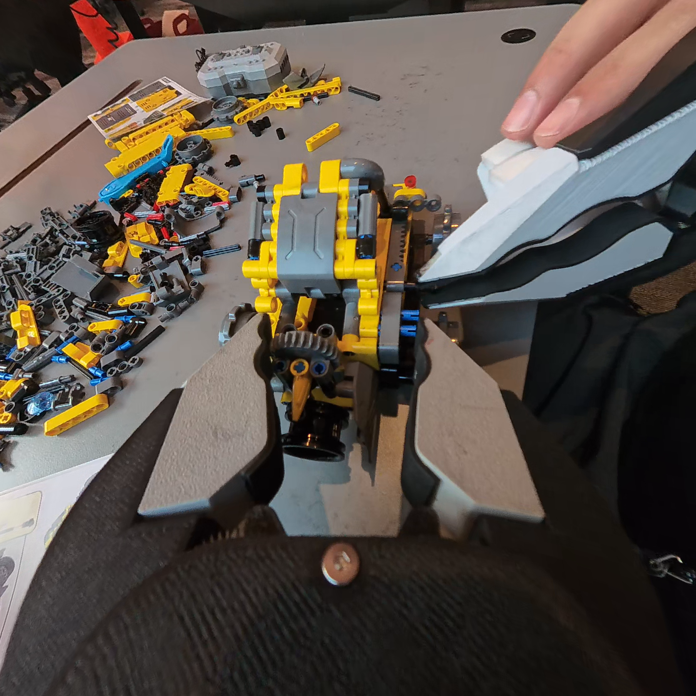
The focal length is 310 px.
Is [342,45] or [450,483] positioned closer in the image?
[450,483]

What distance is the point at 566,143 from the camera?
105 mm

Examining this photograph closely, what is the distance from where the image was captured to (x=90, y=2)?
2.11m

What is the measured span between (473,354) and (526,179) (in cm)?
9.3

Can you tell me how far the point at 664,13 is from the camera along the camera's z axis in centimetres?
10.2

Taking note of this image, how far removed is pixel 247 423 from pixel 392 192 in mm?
156

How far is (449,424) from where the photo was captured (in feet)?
0.26

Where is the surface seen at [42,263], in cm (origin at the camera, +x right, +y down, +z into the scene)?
(-27.0, -7.5, 27.1)

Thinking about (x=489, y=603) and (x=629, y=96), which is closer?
(x=489, y=603)

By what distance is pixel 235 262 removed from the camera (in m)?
0.25

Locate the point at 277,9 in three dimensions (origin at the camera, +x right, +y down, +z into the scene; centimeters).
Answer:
(-11.4, -54.5, 49.5)

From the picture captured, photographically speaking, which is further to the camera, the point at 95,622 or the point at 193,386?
the point at 193,386

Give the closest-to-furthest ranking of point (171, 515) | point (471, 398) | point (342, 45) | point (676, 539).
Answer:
point (171, 515) → point (471, 398) → point (676, 539) → point (342, 45)

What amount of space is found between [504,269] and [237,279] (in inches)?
7.27

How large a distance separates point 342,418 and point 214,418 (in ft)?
0.21

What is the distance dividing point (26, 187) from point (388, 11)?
1.806ft

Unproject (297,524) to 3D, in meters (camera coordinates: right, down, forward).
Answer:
(-0.024, 0.086, 0.151)

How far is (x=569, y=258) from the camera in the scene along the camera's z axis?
0.13 metres

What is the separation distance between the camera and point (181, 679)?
3.9cm

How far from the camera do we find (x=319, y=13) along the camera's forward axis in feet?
1.59

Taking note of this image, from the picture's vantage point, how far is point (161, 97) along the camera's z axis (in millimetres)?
427

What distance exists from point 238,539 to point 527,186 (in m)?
0.13

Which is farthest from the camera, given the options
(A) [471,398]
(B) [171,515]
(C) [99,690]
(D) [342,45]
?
(D) [342,45]
